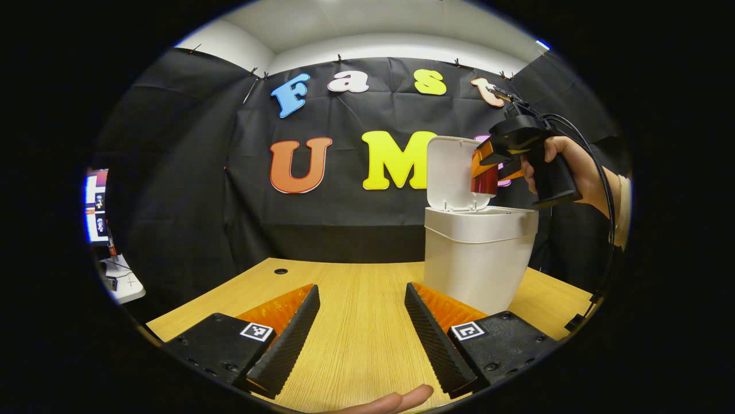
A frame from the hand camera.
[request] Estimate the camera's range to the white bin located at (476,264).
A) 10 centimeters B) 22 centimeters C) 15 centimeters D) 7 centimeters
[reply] B)
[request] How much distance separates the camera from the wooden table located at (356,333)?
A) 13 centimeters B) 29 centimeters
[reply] B)
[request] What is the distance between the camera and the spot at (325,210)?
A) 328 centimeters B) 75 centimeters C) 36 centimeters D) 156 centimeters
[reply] B)
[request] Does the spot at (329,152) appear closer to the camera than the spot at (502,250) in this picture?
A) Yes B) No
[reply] B)
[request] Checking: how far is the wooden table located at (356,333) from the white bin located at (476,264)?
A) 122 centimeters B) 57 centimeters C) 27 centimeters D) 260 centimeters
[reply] C)
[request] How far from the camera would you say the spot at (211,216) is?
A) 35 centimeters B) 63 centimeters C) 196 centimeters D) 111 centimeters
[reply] B)
